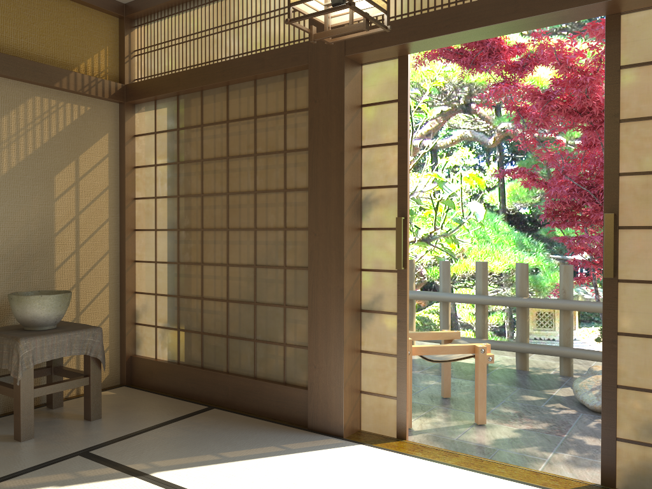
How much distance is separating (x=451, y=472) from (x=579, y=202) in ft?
11.9

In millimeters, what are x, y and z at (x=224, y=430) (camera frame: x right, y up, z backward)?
(-615, -1124, -3420)

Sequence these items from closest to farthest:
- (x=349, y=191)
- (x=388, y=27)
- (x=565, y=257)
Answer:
(x=388, y=27), (x=349, y=191), (x=565, y=257)

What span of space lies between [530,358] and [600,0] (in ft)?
15.5

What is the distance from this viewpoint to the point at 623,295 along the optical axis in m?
2.65

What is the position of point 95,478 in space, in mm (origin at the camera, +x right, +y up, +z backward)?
(-1118, -1134, -2736)

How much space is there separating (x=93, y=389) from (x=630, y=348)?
121 inches

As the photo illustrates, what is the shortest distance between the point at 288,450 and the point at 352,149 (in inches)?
68.8

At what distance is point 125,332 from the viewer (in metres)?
4.45

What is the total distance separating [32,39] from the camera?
3891 millimetres

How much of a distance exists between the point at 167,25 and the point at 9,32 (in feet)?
3.52

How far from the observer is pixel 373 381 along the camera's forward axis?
3.42m

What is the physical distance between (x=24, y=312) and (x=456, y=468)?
2.63m

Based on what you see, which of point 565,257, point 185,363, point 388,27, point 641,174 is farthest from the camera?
point 565,257

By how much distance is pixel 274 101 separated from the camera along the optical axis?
12.1ft

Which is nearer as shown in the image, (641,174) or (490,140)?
(641,174)

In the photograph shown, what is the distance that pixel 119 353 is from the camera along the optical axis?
14.7 ft

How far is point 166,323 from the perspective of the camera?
432 centimetres

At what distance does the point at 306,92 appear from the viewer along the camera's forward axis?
139 inches

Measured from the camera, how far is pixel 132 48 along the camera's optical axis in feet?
14.7

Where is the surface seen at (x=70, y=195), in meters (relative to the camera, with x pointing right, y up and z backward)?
(-1.87, 0.36, -4.14)

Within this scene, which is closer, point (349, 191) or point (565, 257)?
point (349, 191)

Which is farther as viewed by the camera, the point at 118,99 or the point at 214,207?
the point at 118,99
